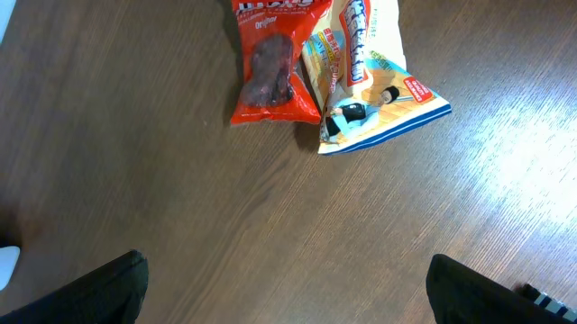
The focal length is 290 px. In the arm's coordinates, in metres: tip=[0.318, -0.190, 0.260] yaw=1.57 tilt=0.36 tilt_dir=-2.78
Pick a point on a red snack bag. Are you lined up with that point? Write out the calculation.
Red snack bag: pixel (277, 22)
Spot straight below the gripper: (316, 169)
Error right in the picture ~ -0.038 m
Error up in the picture ~ 0.154 m
Picture right, in the arm's axes = (cos(yaw), sin(yaw)) = (cos(1.57), sin(1.57)) = (0.001, 1.000)
Picture up, in the arm's axes = (-sin(yaw), cos(yaw)) = (-1.000, 0.001)
Move = error right * picture right + error up * picture up = -0.038 * (0.001, 1.000) + 0.154 * (-1.000, 0.001) = (-0.154, -0.038) m
Goal = tip + move = (0.318, -0.190) + (-0.154, -0.038) = (0.164, -0.228) m
Length of the move = sqrt((-0.154)**2 + (-0.038)**2) = 0.159 m
Lined up (within 0.02 m)? 0.159 >= 0.02, so no
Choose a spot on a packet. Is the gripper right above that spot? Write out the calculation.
Packet: pixel (377, 103)
Spot straight below the gripper: (316, 169)
Error right in the picture ~ 0.062 m
Error up in the picture ~ 0.074 m
Picture right, in the arm's axes = (cos(yaw), sin(yaw)) = (cos(1.57), sin(1.57)) = (0.001, 1.000)
Picture up, in the arm's axes = (-sin(yaw), cos(yaw)) = (-1.000, 0.001)
Move = error right * picture right + error up * picture up = 0.062 * (0.001, 1.000) + 0.074 * (-1.000, 0.001) = (-0.074, 0.062) m
Goal = tip + move = (0.318, -0.190) + (-0.074, 0.062) = (0.244, -0.128) m
Length of the move = sqrt((-0.074)**2 + 0.062**2) = 0.097 m
Lined up (within 0.02 m)? 0.097 >= 0.02, so no
